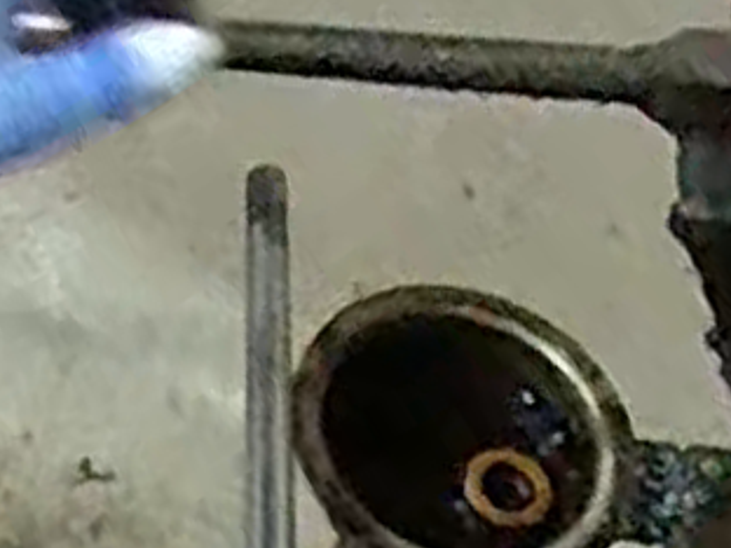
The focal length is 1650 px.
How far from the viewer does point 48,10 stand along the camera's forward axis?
16.07 inches

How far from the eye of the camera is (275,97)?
5.065 feet

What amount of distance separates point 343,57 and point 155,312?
1034 mm

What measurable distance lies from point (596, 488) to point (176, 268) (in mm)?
953

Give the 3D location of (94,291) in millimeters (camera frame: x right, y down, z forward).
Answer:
(-257, 17, 1561)

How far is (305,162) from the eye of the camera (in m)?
1.641

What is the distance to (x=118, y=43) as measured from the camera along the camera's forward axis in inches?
15.84

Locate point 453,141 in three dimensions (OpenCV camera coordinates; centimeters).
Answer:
(8.5, -13.4, 169.8)

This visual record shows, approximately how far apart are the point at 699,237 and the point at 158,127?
972 mm

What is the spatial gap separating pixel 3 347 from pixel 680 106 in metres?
1.084

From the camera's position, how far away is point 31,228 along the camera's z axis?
1.511m

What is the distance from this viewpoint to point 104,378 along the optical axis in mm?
1593

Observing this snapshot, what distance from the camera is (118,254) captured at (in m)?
1.556

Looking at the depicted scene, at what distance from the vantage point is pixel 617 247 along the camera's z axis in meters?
1.890

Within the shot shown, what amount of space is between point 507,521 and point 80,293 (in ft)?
3.069

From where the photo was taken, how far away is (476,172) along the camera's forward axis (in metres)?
1.736

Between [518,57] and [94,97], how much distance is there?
206 millimetres

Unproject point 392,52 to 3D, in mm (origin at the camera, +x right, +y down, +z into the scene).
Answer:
(8, -74, 559)
